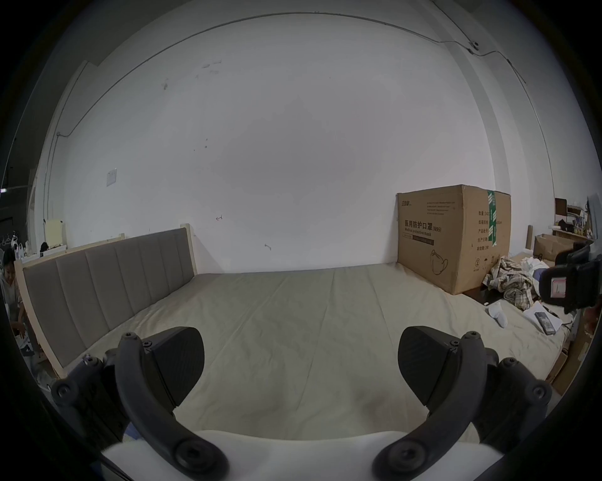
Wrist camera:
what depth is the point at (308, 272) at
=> 110.9 cm
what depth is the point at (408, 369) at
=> 6.3 cm
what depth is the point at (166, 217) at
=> 114.9 cm
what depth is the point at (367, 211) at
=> 113.7 cm
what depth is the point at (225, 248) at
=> 118.7 cm
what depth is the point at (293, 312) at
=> 65.7 cm
